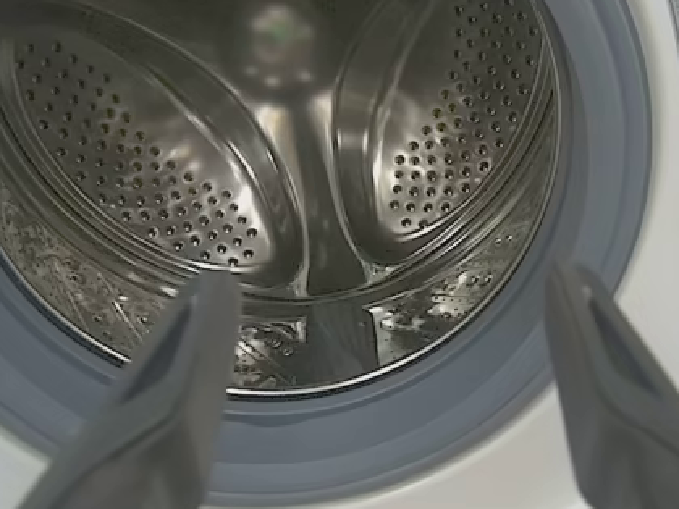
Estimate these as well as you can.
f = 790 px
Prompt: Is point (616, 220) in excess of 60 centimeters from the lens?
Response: no

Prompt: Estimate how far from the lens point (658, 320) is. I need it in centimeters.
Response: 37

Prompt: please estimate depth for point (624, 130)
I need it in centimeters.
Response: 33

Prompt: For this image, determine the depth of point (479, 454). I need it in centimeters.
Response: 40

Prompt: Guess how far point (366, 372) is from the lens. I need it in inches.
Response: 17

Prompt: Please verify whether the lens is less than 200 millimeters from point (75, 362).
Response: no

